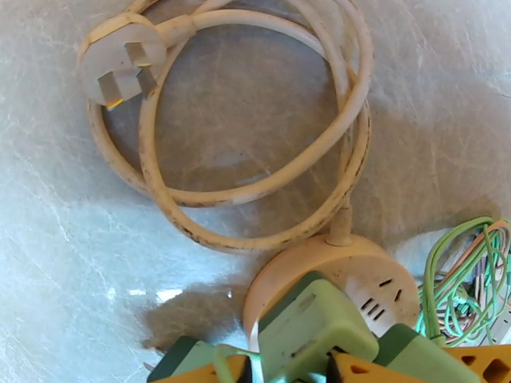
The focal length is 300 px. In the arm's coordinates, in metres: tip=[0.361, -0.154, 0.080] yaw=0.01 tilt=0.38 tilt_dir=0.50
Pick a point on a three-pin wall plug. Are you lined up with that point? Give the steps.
Three-pin wall plug: pixel (119, 56)
Spot straight below the gripper: (291, 360)
Offset right in the picture ≈ -0.050 m
Offset up in the picture ≈ 0.102 m
Picture right, in the arm's axes = (cos(yaw), sin(yaw)) = (cos(0.01), sin(0.01)) = (1.000, 0.010)
Picture up, in the arm's axes = (-sin(yaw), cos(yaw)) = (-0.010, 1.000)
Move = offset right · picture right + offset up · picture up = -0.050 · (1.000, 0.010) + 0.102 · (-0.010, 1.000) = (-0.051, 0.101) m
Target = tip + move = (0.361, -0.154) + (-0.051, 0.101) = (0.310, -0.053) m
Length of the move = √((-0.051)² + 0.101²) = 0.113 m
Lined up (within 0.02 m)? 0.113 ≥ 0.02, so no
